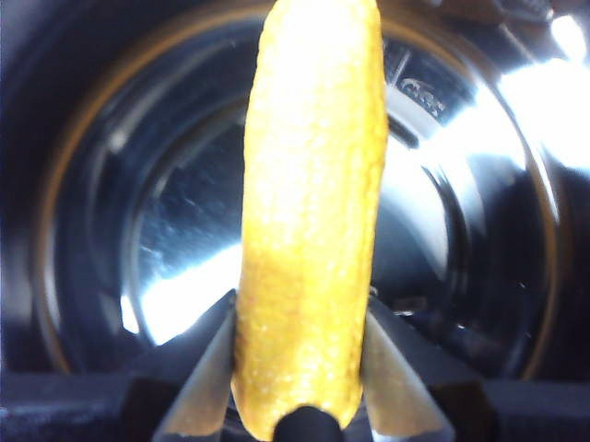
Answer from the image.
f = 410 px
**What is the distance between the camera and the yellow corn at column 309, row 231?**
0.093 m

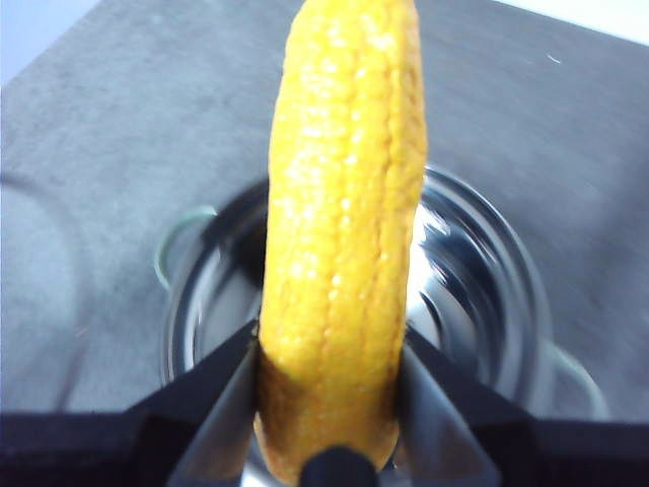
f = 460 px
**What is the distance between the camera and the corn at column 345, row 224?**
0.096 m

